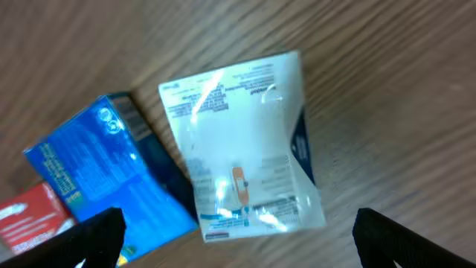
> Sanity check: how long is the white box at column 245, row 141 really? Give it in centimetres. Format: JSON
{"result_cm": 10.7}
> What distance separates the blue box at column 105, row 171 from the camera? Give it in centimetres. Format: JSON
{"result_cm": 16.7}
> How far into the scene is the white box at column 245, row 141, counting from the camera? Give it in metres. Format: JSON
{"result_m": 0.141}
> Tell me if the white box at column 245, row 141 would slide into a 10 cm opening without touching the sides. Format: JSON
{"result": true}
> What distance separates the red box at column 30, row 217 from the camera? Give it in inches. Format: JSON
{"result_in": 7.5}
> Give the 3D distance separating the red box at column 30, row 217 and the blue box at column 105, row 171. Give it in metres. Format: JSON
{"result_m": 0.085}
